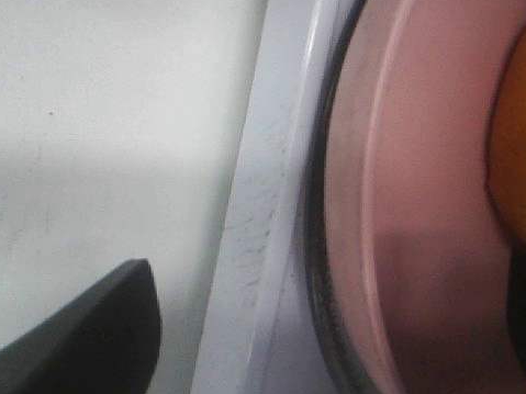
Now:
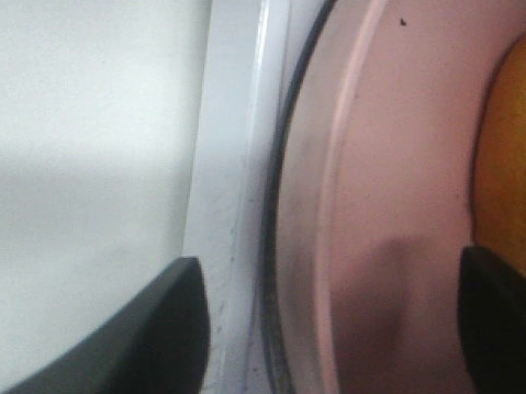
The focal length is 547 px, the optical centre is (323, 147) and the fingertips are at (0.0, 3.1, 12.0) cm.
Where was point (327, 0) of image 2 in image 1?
out of view
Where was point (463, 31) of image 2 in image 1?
[492, 0]
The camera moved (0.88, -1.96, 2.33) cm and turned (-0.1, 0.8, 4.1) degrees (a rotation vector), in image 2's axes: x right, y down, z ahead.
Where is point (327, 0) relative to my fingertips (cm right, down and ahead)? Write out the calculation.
Match in image 1: out of view, so can't triangulate
Estimated depth ≈ 13.4 cm
Right of the camera = (x - centre x) · depth / focal length = (327 - 323) · 13.4 / 547 = 0.1 cm
Down from the camera = (y - centre y) · depth / focal length = (0 - 147) · 13.4 / 547 = -3.6 cm
Offset = (right, down, depth) - fingertips = (0.1, -3.6, 13.4) - (0.0, 3.1, 12.0) = (0.1, -6.7, 1.4) cm
Between the fingers? no
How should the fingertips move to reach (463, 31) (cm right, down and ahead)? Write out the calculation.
Match in image 1: (492, 0)
Lens distortion: small
With the camera's turn undone = (492, 0) rotated by (0.1, -0.8, -4.1) degrees = (473, -12)
Parallax in y = -12 - 31 = -43 px
Pixels from centre = -12 - 147 = -159 px
Depth = (focal length · move down - pixels from centre · move ahead) / parallax = (547 · (-1.96) - (-159) · 2.33) / (-43) = (-1072.12 - (-370.47)) / (-43) = -701.65 / (-43) = 16.3 cm
Right of the camera = (x - centre x) · depth / focal length = (463 - 323) · 16.3 / 547 = 4.2 cm
Down from the camera = (y - centre y) · depth / focal length = (31 - 147) · 16.3 / 547 = -3.5 cm
Offset = (right, down, depth) - fingertips = (4.2, -3.5, 16.3) - (0.0, 3.1, 12.0) = (4.2, -6.6, 4.3) cm
Between the fingers? no
